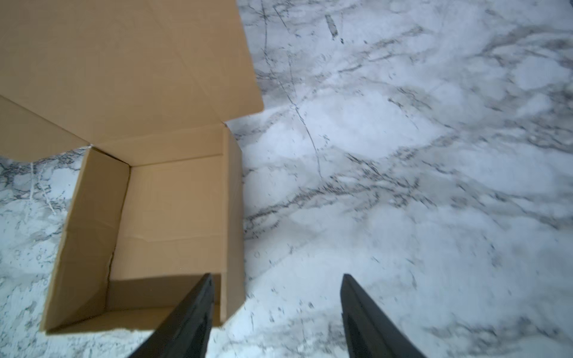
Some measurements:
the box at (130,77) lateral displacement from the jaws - 100 mm to the left
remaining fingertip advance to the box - 90 mm
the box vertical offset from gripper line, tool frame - 79 mm up
